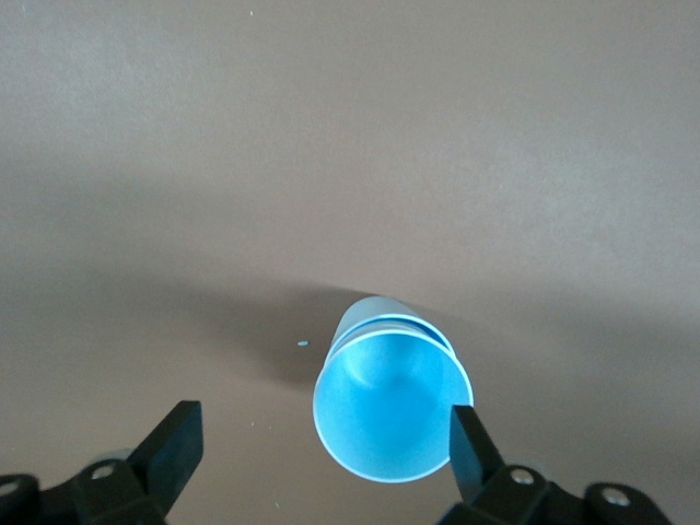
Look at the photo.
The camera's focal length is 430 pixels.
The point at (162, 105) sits 0.28 m from the camera.
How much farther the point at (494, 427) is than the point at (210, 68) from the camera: 0.05 m.
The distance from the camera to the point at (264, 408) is 0.32 m.
